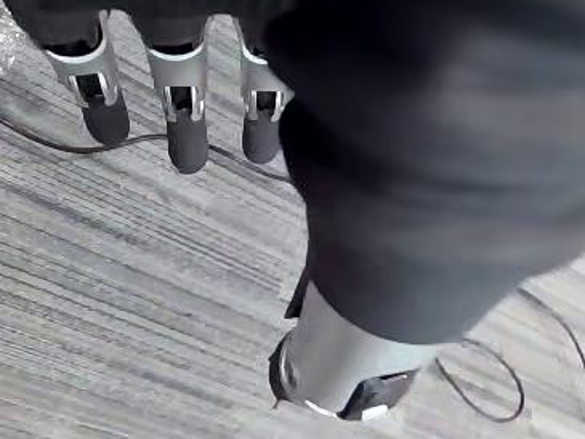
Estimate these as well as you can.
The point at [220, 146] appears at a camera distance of 64cm.
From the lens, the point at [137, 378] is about 58cm away.
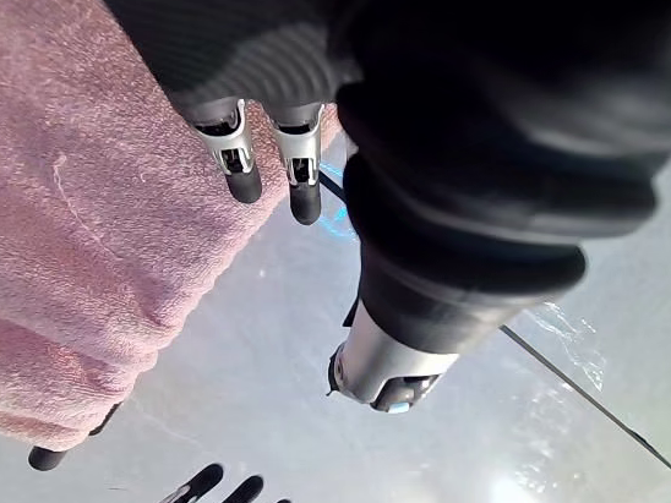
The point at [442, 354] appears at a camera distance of 7cm.
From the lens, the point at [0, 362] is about 17cm away.
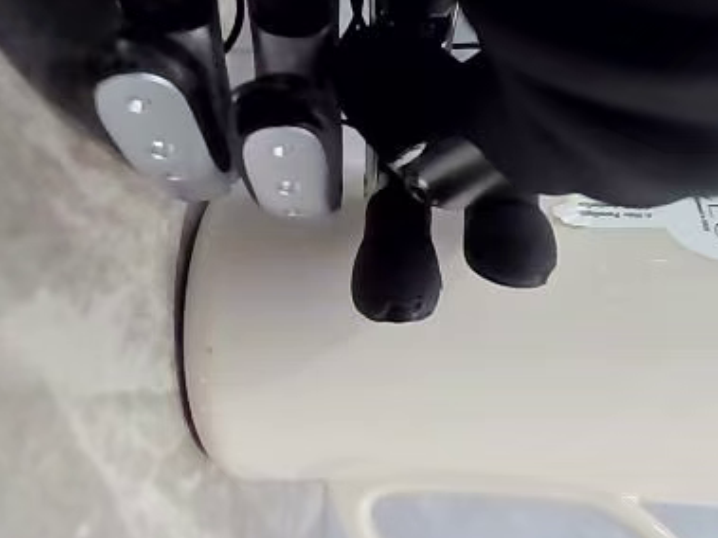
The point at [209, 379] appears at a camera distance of 11cm.
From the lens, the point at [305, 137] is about 8cm away.
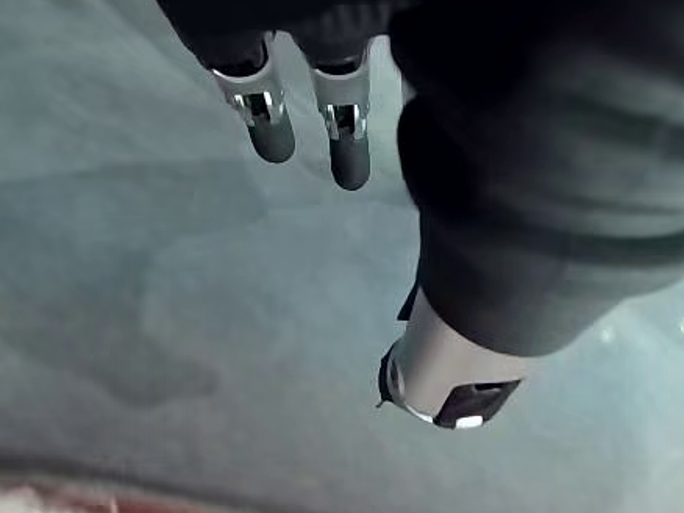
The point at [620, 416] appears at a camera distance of 13cm.
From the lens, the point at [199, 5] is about 7cm away.
